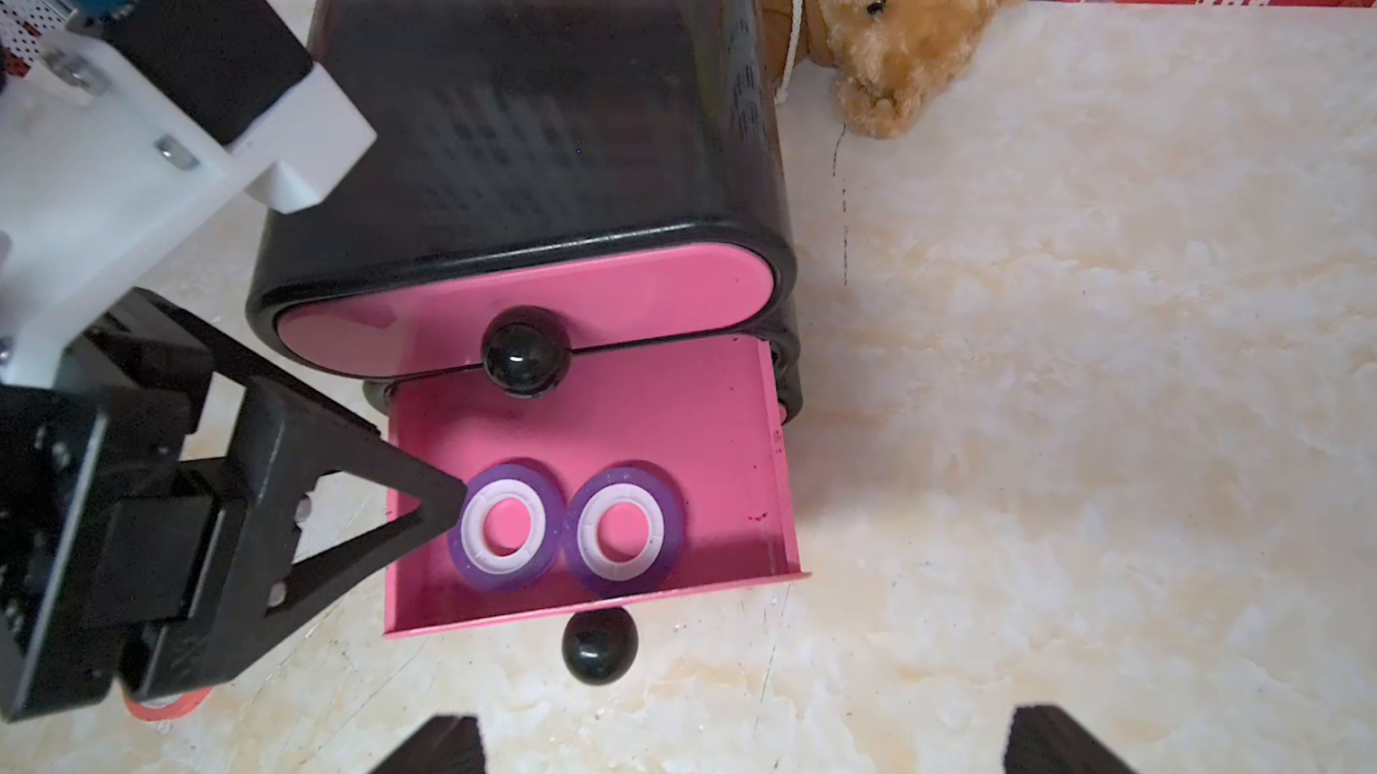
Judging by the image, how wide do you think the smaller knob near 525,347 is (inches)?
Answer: 1 in
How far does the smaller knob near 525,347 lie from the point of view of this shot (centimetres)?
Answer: 21 cm
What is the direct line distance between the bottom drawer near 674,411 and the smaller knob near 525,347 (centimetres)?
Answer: 8 cm
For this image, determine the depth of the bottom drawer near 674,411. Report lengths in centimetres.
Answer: 27 cm
